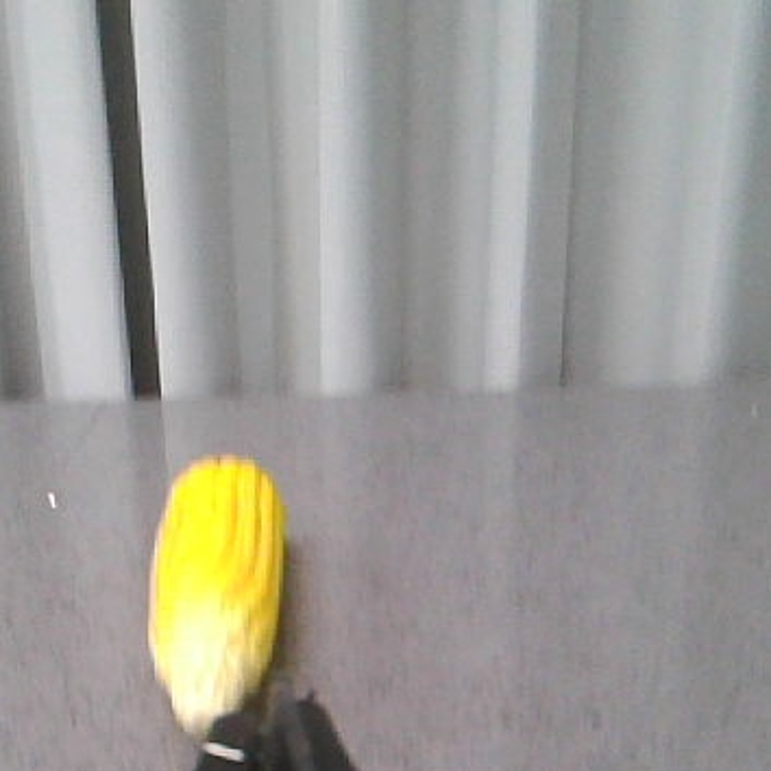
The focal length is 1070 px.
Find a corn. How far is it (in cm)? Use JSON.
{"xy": [221, 543], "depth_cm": 38.9}
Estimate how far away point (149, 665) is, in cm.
39.9
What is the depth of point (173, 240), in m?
0.727
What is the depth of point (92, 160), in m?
0.711
